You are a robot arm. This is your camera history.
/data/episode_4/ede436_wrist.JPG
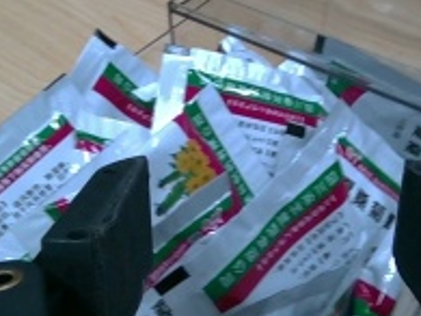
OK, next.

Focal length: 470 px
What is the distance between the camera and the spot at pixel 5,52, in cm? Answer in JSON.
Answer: {"result_cm": 38.7}
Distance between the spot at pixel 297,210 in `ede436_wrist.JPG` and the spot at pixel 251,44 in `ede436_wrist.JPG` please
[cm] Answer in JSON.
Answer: {"result_cm": 8.6}
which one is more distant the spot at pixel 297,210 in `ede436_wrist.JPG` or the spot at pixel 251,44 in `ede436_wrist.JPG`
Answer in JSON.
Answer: {"result": "spot at pixel 251,44 in `ede436_wrist.JPG`"}
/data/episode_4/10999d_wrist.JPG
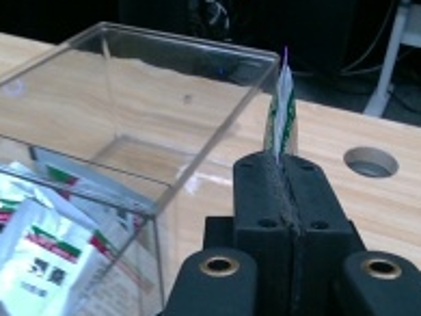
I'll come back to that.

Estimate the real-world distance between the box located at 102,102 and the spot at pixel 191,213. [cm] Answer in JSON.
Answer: {"result_cm": 20.6}
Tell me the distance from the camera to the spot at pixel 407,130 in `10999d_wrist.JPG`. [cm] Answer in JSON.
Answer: {"result_cm": 47.2}
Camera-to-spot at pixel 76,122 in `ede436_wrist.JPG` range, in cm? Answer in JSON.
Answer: {"result_cm": 17.5}
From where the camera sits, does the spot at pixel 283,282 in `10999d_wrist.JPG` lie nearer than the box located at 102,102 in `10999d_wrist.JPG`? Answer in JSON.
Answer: {"result": true}
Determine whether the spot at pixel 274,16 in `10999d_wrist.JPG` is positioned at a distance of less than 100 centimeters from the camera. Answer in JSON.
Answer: {"result": false}
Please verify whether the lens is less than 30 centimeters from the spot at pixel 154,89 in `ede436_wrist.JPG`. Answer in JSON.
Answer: {"result": true}
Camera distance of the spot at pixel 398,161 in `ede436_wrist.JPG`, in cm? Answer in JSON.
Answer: {"result_cm": 18.4}
